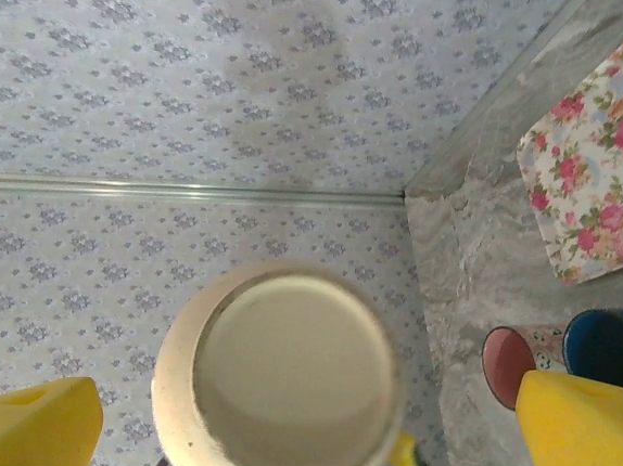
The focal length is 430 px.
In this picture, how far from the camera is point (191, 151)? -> Looks like 80.6 cm.
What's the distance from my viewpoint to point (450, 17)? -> That's 56.4 cm.
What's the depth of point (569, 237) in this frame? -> 51.9 cm.
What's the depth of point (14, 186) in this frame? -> It's roughly 83.3 cm from the lens.
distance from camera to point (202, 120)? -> Point (202, 120) sits about 72.6 cm away.
